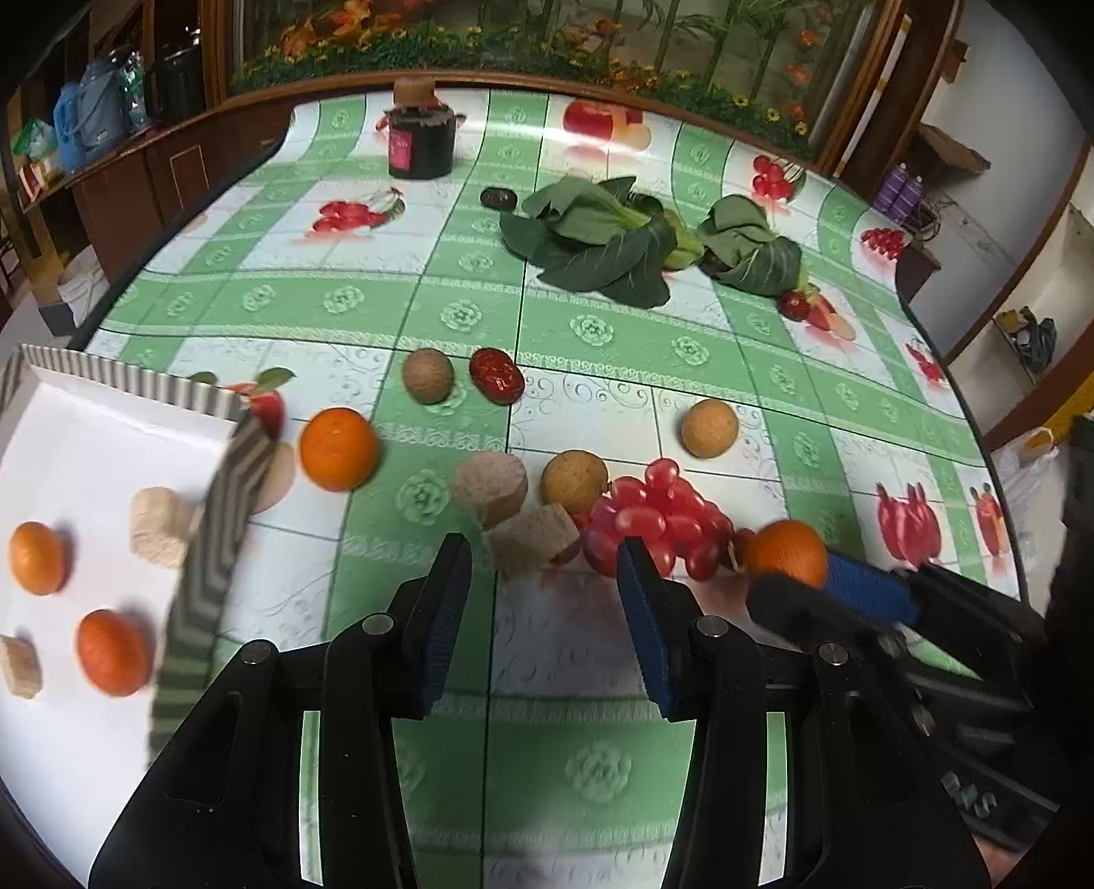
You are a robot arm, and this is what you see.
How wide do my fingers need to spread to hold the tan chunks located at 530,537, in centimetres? 2.8 cm
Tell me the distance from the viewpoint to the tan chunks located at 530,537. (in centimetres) 12.8 cm
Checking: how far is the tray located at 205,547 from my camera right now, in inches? 3.9 in
